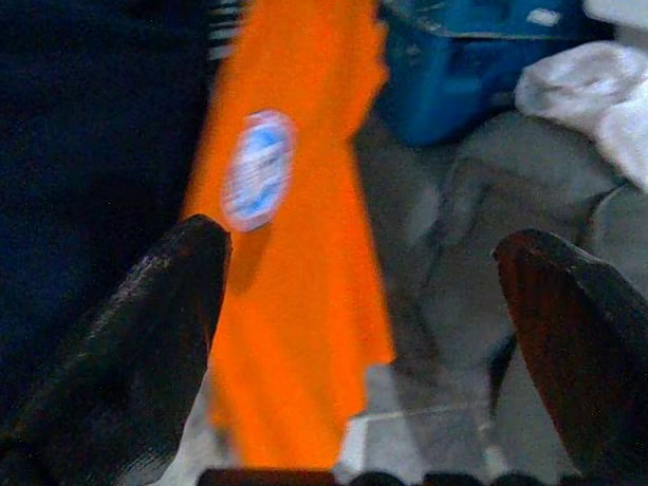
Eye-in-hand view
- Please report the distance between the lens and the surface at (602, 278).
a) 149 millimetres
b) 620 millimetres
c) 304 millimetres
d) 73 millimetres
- d
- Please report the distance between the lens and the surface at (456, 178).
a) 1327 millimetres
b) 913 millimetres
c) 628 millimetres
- c
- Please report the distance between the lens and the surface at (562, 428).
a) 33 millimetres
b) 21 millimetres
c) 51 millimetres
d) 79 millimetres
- d
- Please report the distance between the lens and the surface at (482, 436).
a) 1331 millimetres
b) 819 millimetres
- b
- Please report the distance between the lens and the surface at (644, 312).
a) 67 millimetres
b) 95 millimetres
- a
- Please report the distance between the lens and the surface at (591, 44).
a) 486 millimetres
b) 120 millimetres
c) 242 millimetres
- a
